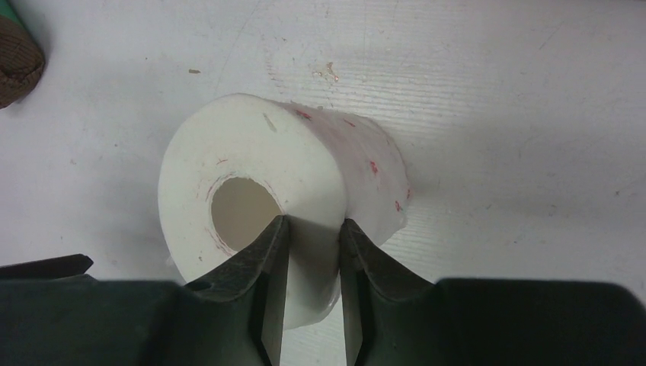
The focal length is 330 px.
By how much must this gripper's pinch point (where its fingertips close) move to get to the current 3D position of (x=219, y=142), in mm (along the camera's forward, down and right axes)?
(7, -37, -45)

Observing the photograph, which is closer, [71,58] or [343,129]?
[343,129]

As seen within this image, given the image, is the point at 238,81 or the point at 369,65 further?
the point at 238,81

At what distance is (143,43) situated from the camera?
0.999ft

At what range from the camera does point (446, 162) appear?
8.98 inches

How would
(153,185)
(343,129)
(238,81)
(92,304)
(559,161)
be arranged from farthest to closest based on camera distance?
(153,185)
(238,81)
(559,161)
(343,129)
(92,304)

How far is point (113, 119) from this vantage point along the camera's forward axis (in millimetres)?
332

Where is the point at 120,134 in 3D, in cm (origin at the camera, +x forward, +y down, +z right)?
(33.1, -4.8, -20.2)

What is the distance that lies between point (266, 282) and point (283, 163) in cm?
7.3

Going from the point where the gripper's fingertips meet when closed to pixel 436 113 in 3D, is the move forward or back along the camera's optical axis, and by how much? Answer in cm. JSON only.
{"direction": "forward", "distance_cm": 7.6}

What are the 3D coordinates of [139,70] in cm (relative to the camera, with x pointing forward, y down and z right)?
(31.1, -10.6, -17.1)

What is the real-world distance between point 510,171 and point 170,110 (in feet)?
0.935

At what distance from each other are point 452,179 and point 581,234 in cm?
8.4

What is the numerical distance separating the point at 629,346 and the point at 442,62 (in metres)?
0.219

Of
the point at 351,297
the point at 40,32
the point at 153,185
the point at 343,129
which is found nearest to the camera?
the point at 351,297

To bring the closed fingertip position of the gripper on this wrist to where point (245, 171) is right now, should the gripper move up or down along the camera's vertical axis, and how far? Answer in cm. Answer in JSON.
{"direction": "up", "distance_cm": 2.3}

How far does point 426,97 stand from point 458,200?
7.4cm

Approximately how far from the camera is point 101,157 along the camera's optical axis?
346 mm

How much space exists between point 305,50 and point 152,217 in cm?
22.4

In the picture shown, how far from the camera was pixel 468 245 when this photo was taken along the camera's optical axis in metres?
0.231

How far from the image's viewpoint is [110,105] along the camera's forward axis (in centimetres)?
33.0

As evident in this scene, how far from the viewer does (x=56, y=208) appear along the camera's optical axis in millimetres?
385

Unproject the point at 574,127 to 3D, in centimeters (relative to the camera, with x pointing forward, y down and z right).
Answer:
(19.9, -3.3, 15.4)

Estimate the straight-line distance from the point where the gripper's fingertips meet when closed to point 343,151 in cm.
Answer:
3.6

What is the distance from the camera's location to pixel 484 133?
0.711 ft

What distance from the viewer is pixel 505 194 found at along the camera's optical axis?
0.218 m
